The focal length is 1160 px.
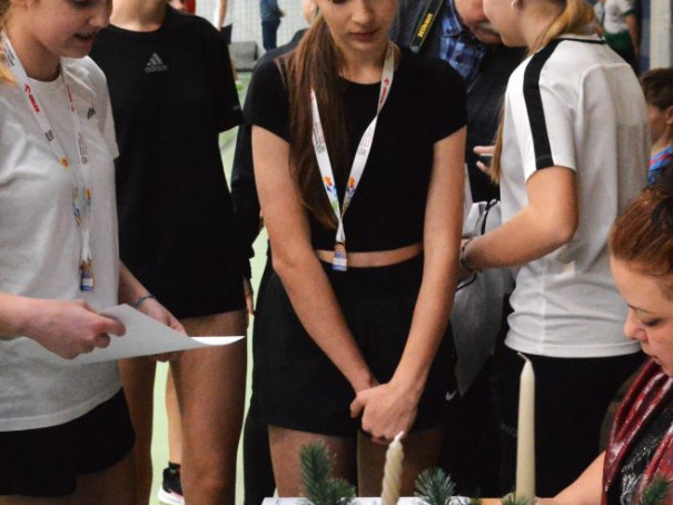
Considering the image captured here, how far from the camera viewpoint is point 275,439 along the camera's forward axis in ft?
7.61

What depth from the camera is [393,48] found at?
2.30 m

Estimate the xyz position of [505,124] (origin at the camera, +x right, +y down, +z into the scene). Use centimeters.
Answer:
(36, -27, 249)

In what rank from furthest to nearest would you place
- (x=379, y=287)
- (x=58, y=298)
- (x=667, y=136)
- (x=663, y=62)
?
1. (x=663, y=62)
2. (x=667, y=136)
3. (x=379, y=287)
4. (x=58, y=298)

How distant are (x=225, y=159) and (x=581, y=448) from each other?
27.8 ft

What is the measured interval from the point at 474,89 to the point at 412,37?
0.31m

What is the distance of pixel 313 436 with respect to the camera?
7.39 feet

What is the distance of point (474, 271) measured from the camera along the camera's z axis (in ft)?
8.39

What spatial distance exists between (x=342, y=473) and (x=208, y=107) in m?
0.88

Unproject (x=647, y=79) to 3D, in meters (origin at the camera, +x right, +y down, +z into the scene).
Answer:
(1.24, -0.69, 4.73)

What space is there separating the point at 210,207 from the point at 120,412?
2.15ft

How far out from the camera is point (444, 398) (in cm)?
234

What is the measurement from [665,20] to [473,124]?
8.53 m

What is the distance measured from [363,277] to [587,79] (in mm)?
614

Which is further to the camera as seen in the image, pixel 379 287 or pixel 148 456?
pixel 148 456

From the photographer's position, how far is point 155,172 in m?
2.52

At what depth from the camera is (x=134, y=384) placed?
2552 mm

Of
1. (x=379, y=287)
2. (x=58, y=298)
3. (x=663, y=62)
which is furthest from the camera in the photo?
(x=663, y=62)

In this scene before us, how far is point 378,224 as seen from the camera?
227 cm

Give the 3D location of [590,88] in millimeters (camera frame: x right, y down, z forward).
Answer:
(510, -331, 2383)

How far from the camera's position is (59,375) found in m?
1.92

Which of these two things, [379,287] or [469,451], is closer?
[379,287]

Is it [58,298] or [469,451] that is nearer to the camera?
[58,298]
